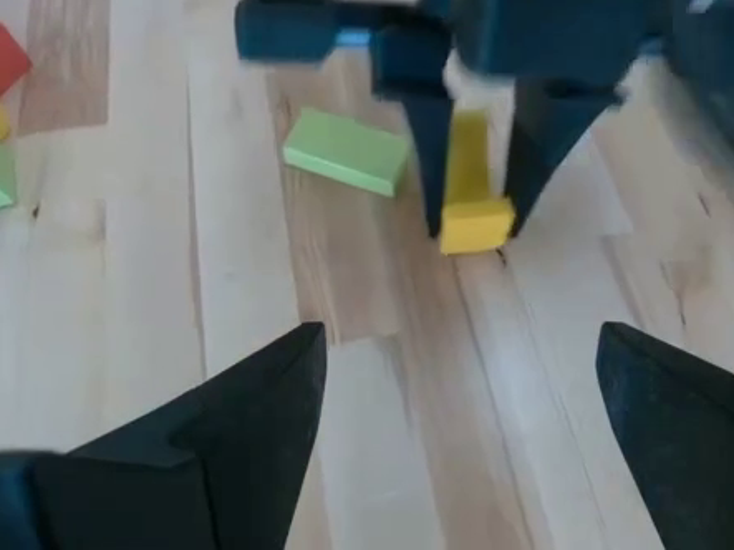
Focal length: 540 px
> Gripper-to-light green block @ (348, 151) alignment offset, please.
Left: 4.5 cm; up: 1.0 cm.
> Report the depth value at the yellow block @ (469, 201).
Approximately 24.1 cm.
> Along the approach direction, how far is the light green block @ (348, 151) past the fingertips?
Approximately 17.9 cm.
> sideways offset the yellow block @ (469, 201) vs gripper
Right: 1.3 cm.
